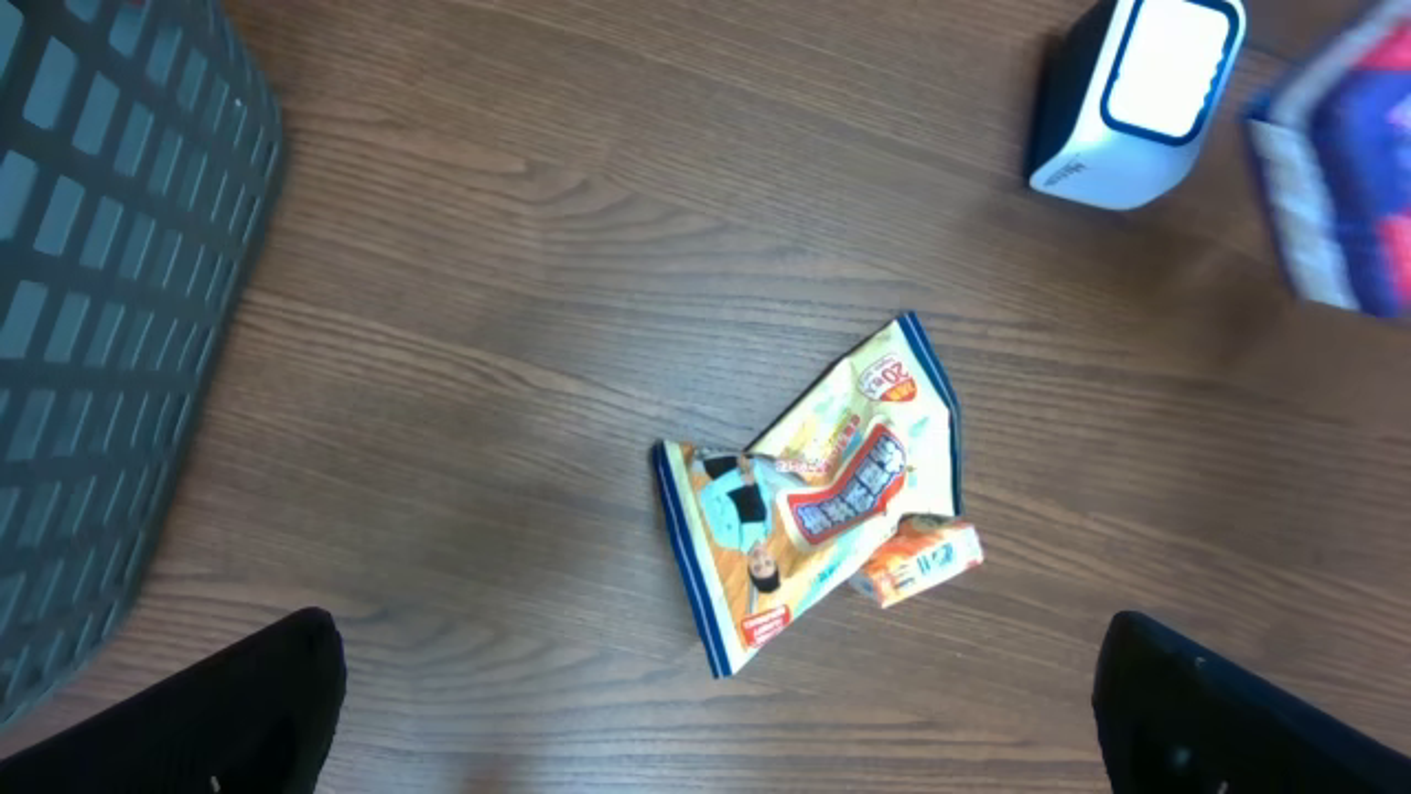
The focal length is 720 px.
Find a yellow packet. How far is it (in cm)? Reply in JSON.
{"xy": [785, 508], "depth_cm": 42.0}
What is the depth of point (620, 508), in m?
0.45
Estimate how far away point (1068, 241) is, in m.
0.51
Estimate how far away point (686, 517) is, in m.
0.41
